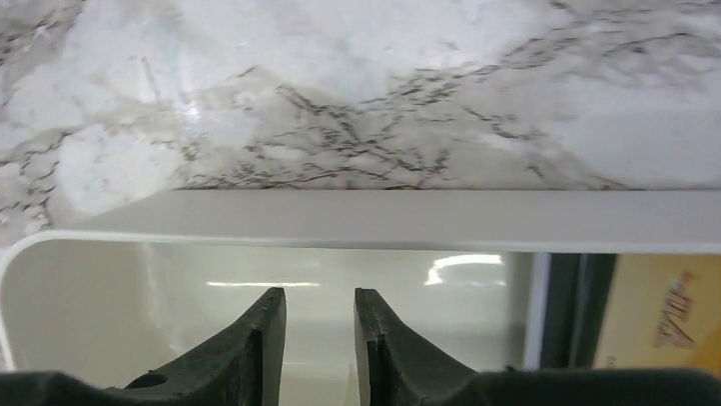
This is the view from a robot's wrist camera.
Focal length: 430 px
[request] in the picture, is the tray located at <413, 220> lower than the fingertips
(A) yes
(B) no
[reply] (B) no
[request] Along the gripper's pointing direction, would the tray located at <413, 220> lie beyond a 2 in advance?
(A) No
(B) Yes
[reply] (A) No
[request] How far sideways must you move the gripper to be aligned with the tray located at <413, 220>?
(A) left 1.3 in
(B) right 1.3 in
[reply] (B) right 1.3 in
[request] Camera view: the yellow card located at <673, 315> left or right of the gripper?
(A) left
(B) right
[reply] (B) right
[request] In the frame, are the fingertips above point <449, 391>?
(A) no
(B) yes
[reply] (B) yes
